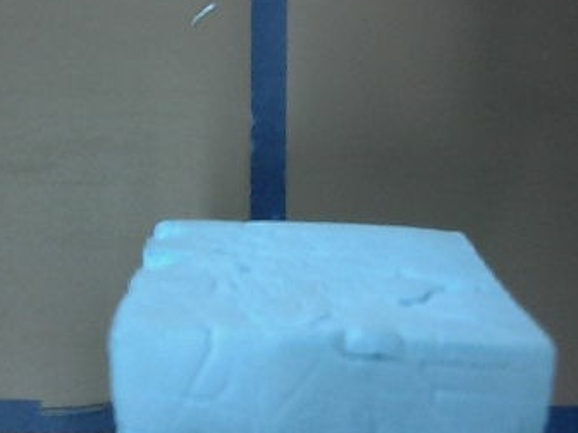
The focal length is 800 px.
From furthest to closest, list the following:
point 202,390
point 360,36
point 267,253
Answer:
point 360,36 → point 267,253 → point 202,390

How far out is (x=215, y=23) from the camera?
0.212 metres

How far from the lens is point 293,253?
0.429 feet

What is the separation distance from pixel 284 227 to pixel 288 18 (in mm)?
89

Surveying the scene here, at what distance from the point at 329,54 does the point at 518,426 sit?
0.131 m

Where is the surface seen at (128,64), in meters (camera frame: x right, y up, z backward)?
(-0.044, 0.042, -0.214)

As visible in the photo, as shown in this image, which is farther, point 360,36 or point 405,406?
point 360,36

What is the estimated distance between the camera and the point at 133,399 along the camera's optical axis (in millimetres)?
104

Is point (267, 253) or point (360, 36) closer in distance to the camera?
point (267, 253)

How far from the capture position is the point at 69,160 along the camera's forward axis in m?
0.218

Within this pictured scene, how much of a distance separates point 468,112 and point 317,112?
1.61 inches

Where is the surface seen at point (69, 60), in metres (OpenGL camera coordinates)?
(-0.060, 0.043, -0.213)

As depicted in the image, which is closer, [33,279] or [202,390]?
[202,390]

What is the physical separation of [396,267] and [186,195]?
4.02 inches

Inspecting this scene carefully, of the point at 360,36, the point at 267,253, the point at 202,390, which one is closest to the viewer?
the point at 202,390

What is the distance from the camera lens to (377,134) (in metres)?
0.219

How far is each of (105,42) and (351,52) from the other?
0.067 metres

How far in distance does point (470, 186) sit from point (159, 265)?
122mm

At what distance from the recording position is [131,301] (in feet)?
0.359

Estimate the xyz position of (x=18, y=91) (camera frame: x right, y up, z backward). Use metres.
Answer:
(-0.075, 0.034, -0.214)

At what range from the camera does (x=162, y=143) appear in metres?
0.218

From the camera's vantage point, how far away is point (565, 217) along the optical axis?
22.4 centimetres

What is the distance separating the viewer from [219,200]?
8.70 inches
